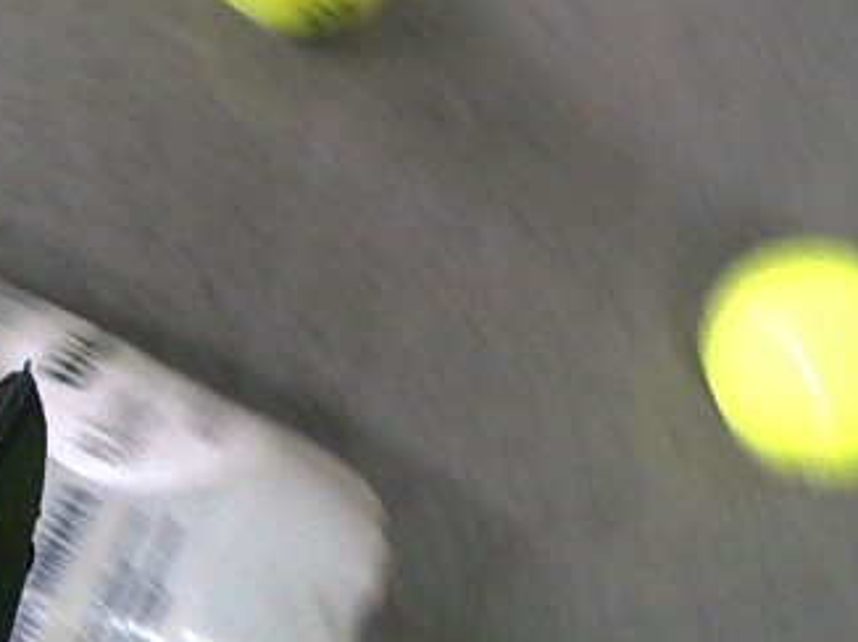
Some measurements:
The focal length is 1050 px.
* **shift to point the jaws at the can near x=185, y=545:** 2.0 inches to the left, 4.6 inches down
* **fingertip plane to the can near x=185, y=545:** 3.3 inches
